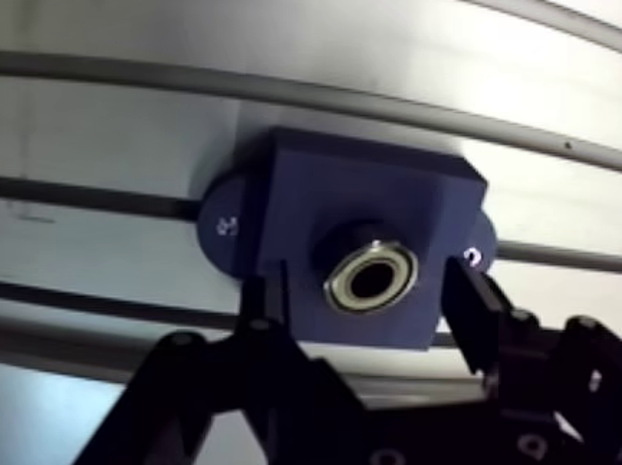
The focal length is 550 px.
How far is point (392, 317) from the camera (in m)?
0.20
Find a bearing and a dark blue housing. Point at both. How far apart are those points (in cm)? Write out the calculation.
Bearing: pixel (372, 277), depth ≈ 18.7 cm
Dark blue housing: pixel (362, 200), depth ≈ 18.1 cm
Difference in the image plane ≈ 2.7 cm
Depth difference = 18.7 - 18.1 = 0.6 cm
Straight-line distance = sqrt(difference in the image plane^2 + depth difference^2) = sqrt(2.7^2 + 0.6^2) = 2.8 cm
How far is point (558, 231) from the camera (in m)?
0.22
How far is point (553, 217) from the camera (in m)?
0.21
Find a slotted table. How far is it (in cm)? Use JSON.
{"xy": [96, 121], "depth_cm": 18.9}
